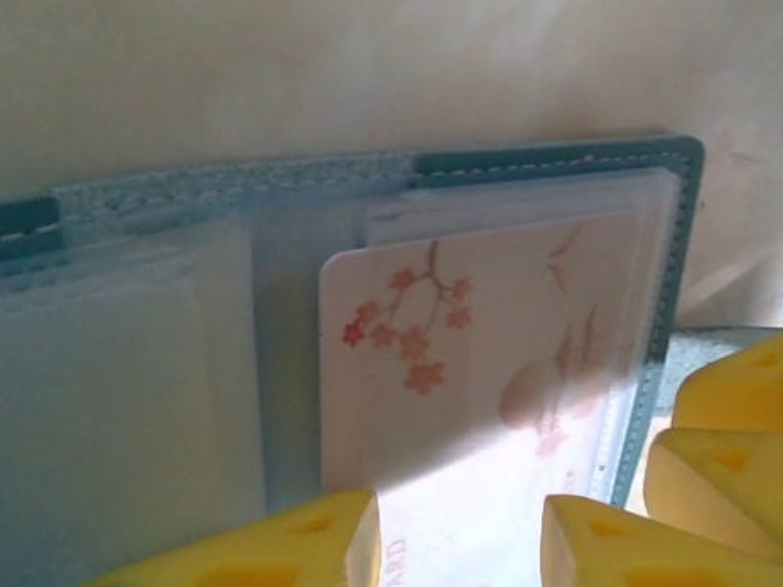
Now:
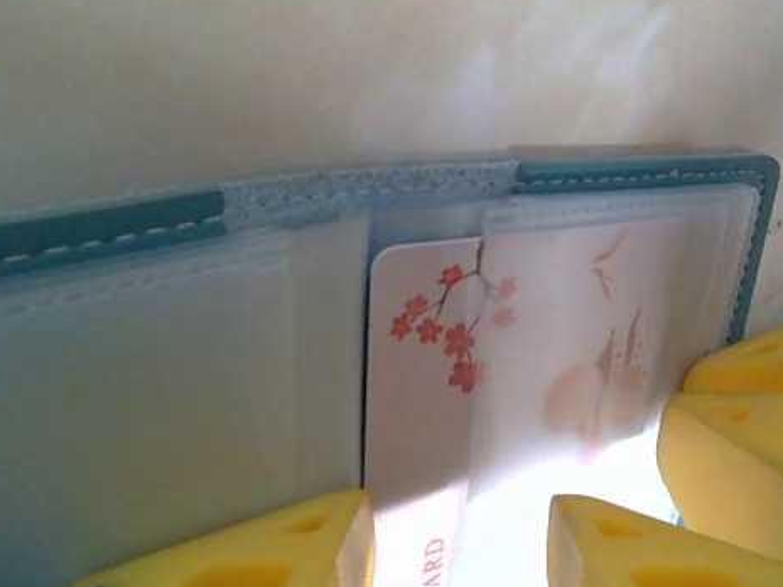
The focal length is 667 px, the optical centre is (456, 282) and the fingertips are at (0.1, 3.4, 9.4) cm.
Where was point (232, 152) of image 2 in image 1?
[68, 154]
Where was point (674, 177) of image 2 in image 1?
[590, 163]
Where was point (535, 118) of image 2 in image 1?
[426, 105]
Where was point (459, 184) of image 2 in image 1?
[348, 178]
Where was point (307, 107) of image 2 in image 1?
[157, 102]
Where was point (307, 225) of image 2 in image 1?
[170, 228]
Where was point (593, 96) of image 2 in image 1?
[489, 79]
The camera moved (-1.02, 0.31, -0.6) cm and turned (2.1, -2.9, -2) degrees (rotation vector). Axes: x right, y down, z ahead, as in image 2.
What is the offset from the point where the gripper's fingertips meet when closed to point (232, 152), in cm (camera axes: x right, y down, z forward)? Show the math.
In image 1: (68, 154)
Lens distortion: small
Without the rotation = (68, 154) rotated by (-2.1, 2.9, 2) degrees = (118, 170)
Disparity in x = 118 - 232 = -114 px
Pixels from centre = 118 - 456 = -338 px
Depth = (focal length * move right - pixels from centre * move ahead) / disparity = (667 * (-1.02) - (-338) * (-0.6)) / (-114) = (-680.34 - 202.8) / (-114) = -883.14 / (-114) = 7.7 cm
Right of the camera = (x - centre x) * depth / focal length = (232 - 456) * 7.7 / 667 = -2.6 cm
Down from the camera = (y - centre y) * depth / focal length = (152 - 282) * 7.7 / 667 = -1.5 cm
Offset = (right, down, depth) - fingertips = (-2.6, -1.5, 7.7) - (0.1, 3.4, 9.4) = (-2.7, -4.9, -1.7) cm
If I closed now, would that point be between the fingertips? no
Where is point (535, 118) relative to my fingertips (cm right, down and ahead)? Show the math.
In image 1: (426, 105)
Lens distortion: small
Without the rotation = (426, 105) rotated by (-2.1, 2.9, 2) degrees = (466, 131)
Disparity in x = 466 - 535 = -69 px
Pixels from centre = 466 - 456 = 10 px
Depth = (focal length * move right - pixels from centre * move ahead) / disparity = (667 * (-1.02) - 10 * (-0.6)) / (-69) = (-680.34 - (-6)) / (-69) = -674.34 / (-69) = 9.8 cm
Right of the camera = (x - centre x) * depth / focal length = (535 - 456) * 9.8 / 667 = 1.2 cm
Down from the camera = (y - centre y) * depth / focal length = (118 - 282) * 9.8 / 667 = -2.4 cm
Offset = (right, down, depth) - fingertips = (1.2, -2.4, 9.8) - (0.1, 3.4, 9.4) = (1.1, -5.8, 0.4) cm
If I closed now, would that point be between the fingertips? no
